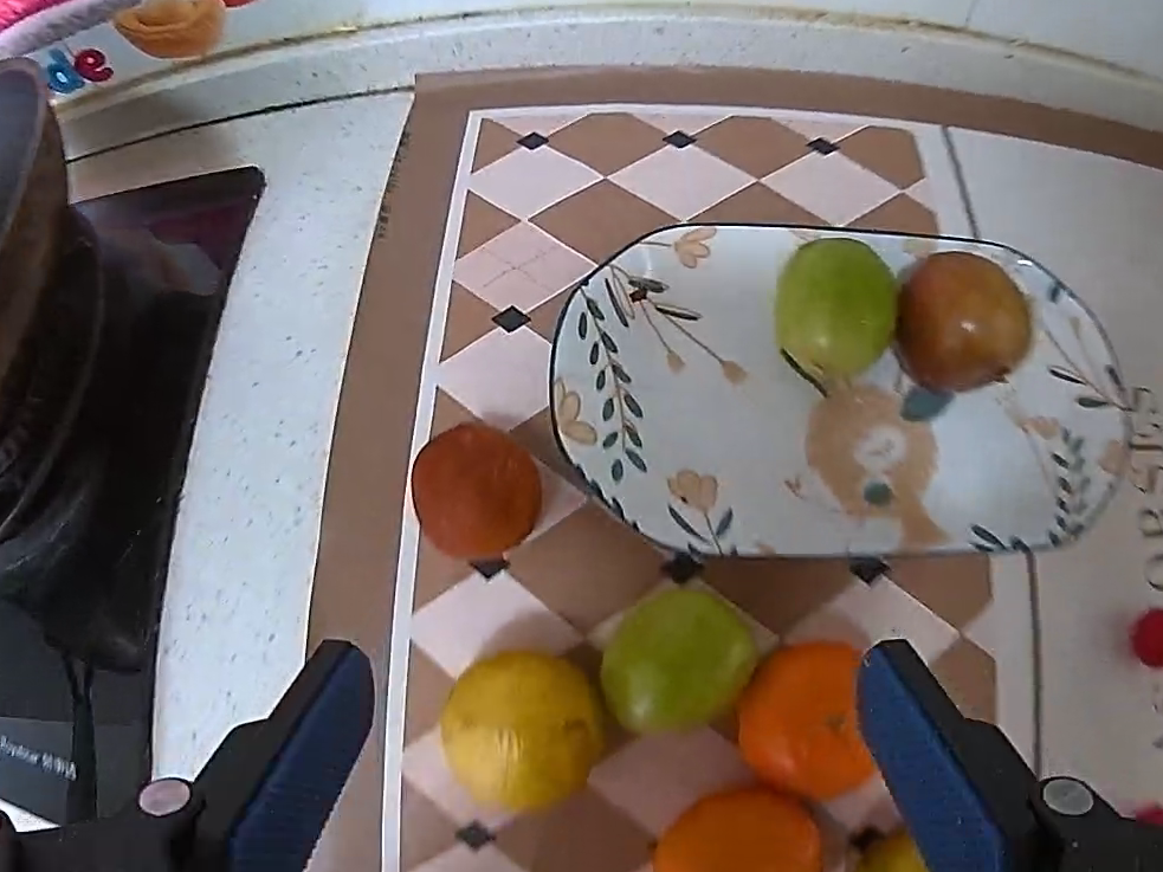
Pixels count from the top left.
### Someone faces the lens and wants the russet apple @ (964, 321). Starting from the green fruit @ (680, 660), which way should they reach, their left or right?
left

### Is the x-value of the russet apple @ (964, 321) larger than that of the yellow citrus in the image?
yes

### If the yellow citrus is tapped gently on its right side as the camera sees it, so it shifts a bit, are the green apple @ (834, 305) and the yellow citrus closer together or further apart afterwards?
further apart

